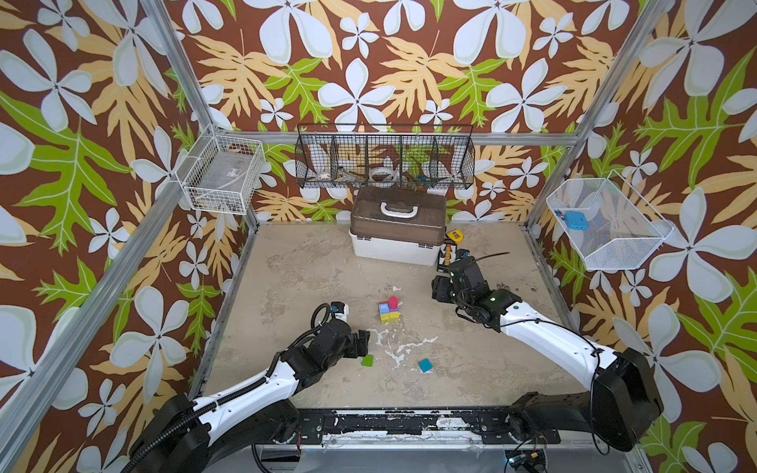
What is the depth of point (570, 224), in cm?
86.7
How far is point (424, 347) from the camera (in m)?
0.895
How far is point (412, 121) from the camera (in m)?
0.921
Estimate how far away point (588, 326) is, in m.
0.934
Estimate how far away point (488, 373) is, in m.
0.852
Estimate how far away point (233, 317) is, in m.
0.976
